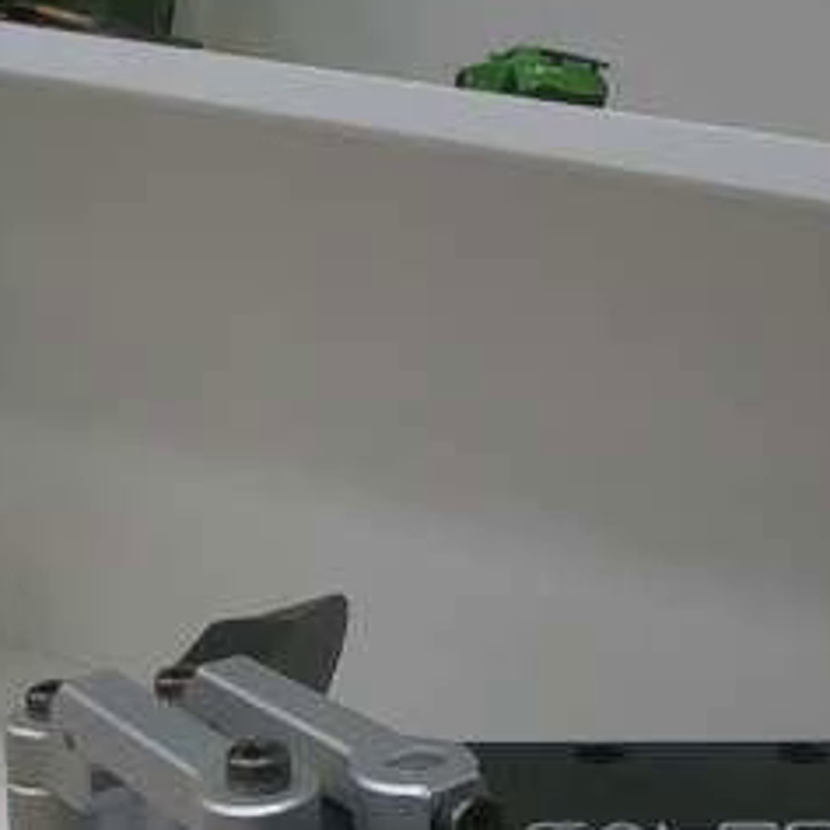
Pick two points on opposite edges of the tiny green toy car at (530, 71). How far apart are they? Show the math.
Actual size ≈ 5.1 cm
Endpoints: (476, 64), (607, 82)
Size in the image = √((607 - 476)² + (82 - 64)²) = 132 px
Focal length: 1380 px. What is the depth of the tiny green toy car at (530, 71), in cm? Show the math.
Distance = focal length × actual size / size in the image = 1380 × 5.1 / 132 = 53.3 cm
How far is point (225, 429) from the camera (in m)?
0.762
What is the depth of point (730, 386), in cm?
67.7
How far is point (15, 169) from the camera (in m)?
0.800
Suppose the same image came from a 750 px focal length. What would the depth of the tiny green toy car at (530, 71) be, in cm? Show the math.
Distance = focal length × actual size / size in the image = 750 × 5.1 / 132 = 29.0 cm
